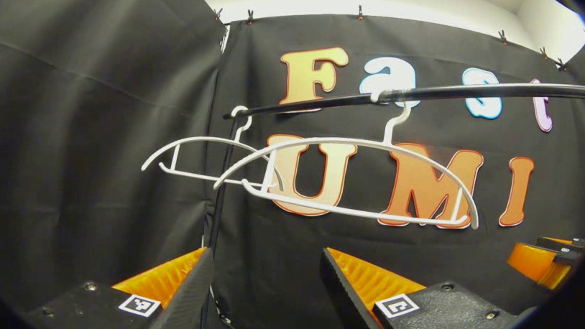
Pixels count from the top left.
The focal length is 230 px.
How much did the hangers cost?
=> The photo can't tell me that.
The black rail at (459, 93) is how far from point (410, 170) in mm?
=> 424 mm.
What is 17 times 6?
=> It's 102.
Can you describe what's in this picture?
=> Two white clothes hangers hang from a dark rail in front of a black cloth backdrop decorated with colourful letters, with black and orange gripper fingers in the foreground.
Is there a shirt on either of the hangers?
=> No, both hangers are empty.
